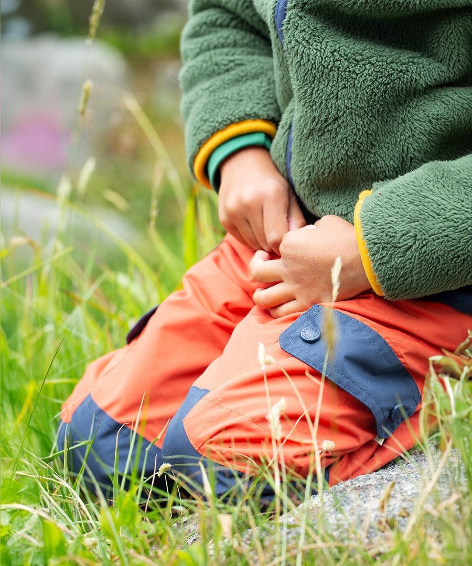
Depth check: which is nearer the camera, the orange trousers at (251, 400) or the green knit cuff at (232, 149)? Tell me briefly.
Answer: I'd say the orange trousers.
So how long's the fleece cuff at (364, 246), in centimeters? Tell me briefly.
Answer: Probably 7.3 cm.
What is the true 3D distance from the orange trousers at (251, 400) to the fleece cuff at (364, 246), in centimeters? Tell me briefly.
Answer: It's about 13.8 cm.
